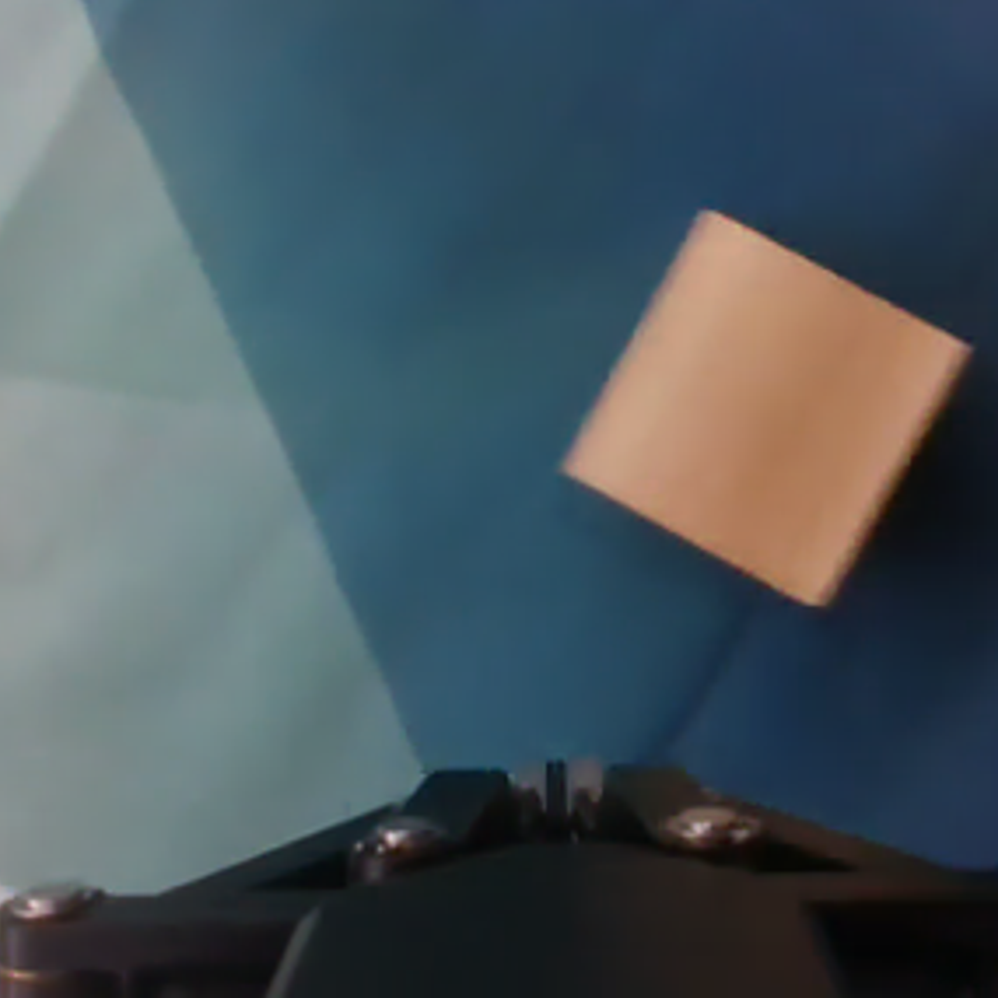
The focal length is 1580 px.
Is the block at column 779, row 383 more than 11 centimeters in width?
no

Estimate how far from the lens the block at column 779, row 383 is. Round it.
I'd estimate 32 centimeters.

